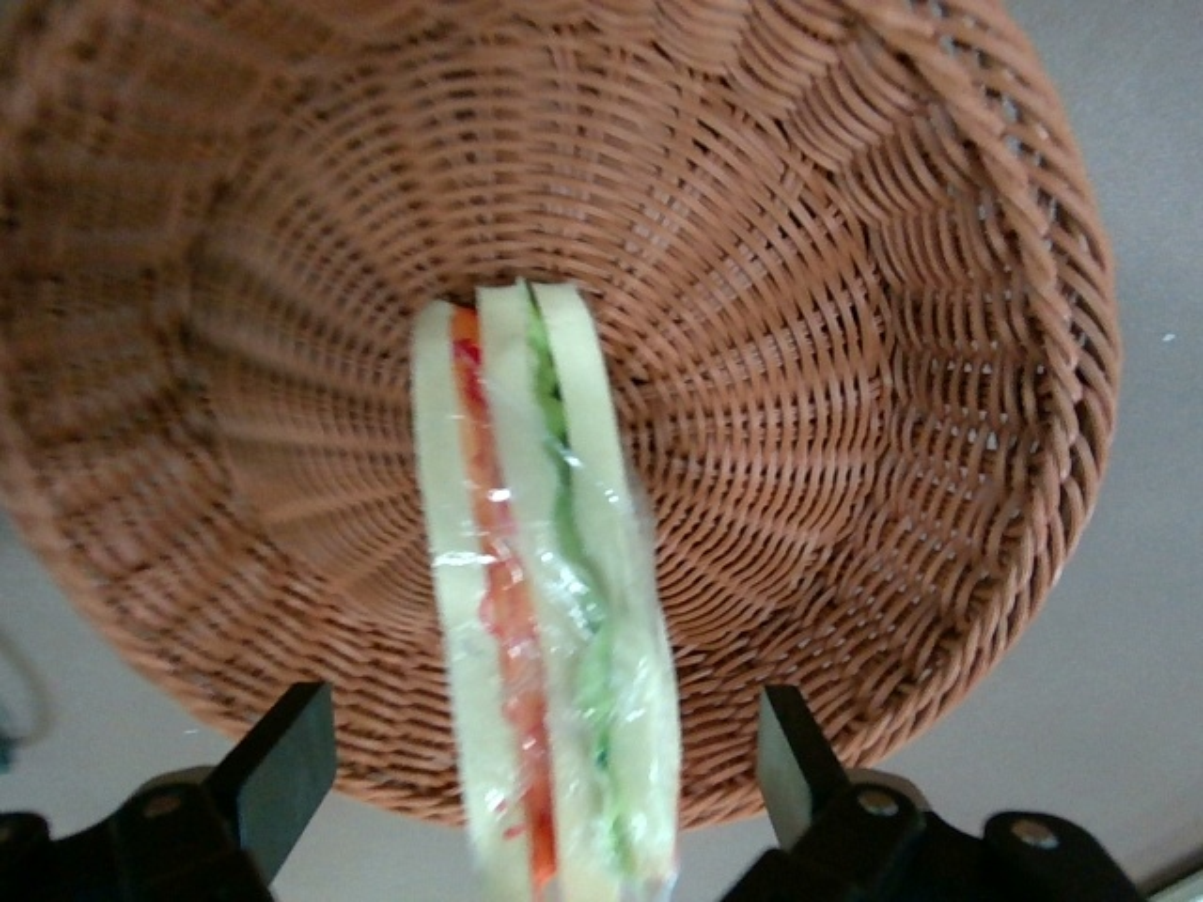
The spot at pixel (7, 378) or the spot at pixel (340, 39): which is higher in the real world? The spot at pixel (7, 378).
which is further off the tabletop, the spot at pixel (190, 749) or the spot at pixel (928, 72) The spot at pixel (928, 72).
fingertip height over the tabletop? 9.8cm.
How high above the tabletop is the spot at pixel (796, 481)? 1.5cm.
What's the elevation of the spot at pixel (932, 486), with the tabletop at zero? 3.0cm.
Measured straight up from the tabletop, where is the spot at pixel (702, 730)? 3.6cm.
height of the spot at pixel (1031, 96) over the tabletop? 5.5cm.
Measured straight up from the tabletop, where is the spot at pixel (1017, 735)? 0.0cm.
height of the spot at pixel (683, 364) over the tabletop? 1.7cm.
